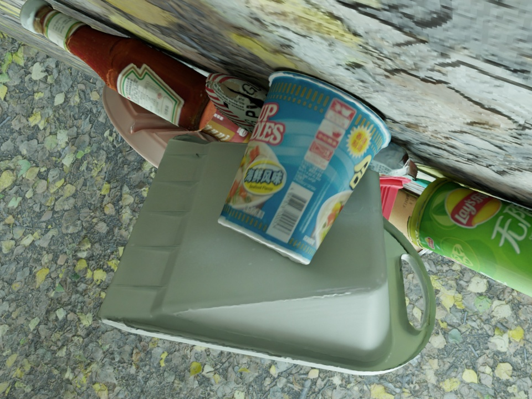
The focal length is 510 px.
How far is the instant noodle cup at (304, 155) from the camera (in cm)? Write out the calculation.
Edge pixels: (339, 89), (262, 244)
True span: about 12.2 cm
Span in pixels = sqrt((339 - 262)^2 + (244 - 89)^2) = 173 px
Distance from the camera = focal length * true span / span in pixels = 510 * 12.2 / 173 = 36.0 cm
